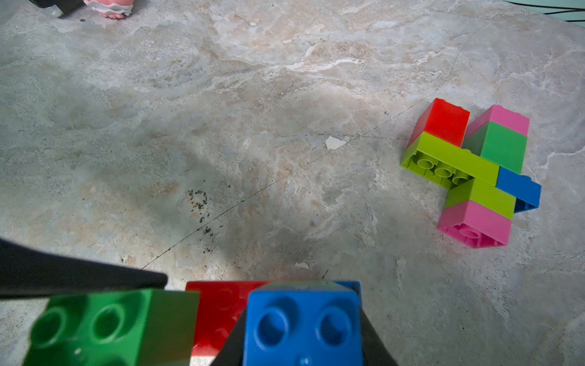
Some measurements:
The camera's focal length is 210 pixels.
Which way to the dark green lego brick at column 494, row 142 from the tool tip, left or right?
right
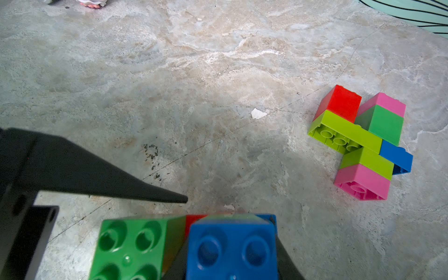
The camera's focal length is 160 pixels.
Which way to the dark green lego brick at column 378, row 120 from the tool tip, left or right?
right
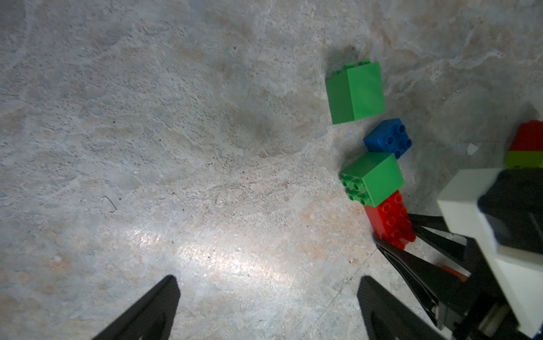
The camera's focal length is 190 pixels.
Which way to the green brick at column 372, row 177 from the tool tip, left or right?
right
